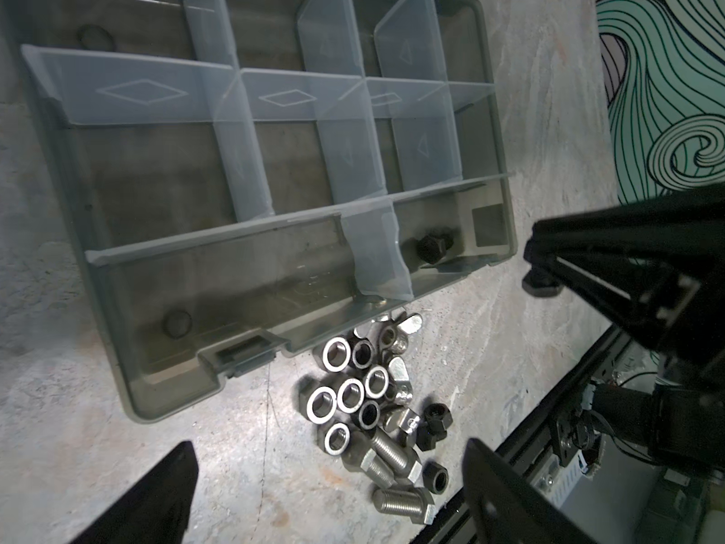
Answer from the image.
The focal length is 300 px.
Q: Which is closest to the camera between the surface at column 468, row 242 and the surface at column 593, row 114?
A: surface at column 468, row 242
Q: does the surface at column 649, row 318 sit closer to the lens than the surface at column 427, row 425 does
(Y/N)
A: Y.
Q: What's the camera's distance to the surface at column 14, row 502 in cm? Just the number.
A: 11.9
